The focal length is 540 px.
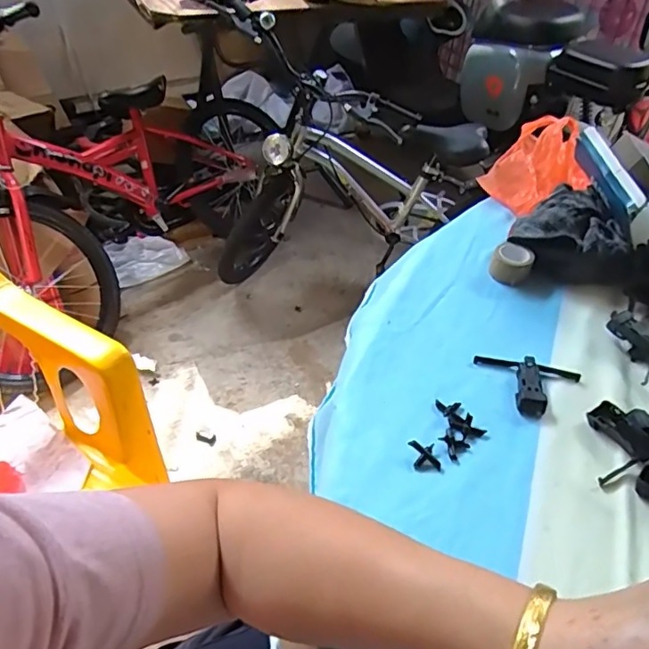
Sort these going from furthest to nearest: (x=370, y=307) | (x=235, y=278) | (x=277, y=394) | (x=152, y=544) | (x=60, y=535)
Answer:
(x=235, y=278) > (x=277, y=394) > (x=370, y=307) > (x=152, y=544) > (x=60, y=535)

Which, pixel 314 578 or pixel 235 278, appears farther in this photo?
pixel 235 278

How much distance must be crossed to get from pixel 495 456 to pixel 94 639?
0.276 meters

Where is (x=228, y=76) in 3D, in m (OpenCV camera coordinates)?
(-0.473, -1.226, 2.684)

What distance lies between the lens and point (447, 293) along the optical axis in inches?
20.45

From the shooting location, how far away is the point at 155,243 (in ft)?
6.408

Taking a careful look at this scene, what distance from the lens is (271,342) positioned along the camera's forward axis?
164.9 cm

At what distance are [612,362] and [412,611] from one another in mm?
309

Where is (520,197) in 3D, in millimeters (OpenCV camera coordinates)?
(227, -148, 632)

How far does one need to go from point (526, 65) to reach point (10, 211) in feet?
5.548

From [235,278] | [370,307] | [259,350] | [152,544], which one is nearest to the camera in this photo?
[152,544]

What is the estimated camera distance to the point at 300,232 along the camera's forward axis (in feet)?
6.946

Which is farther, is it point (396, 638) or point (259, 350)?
point (259, 350)

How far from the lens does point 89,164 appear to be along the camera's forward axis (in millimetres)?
1569

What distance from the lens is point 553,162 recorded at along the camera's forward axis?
25.65 inches

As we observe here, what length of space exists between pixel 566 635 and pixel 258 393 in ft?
4.358

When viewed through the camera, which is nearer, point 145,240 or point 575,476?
point 575,476

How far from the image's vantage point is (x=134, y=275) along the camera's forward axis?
1.850 meters

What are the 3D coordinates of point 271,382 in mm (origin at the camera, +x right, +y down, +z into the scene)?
(-150, 165, 1535)

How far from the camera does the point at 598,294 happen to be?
522 millimetres

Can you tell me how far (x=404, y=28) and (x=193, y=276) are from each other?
1363 mm

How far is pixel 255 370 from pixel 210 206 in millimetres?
718

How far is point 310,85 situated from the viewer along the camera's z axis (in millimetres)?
1291
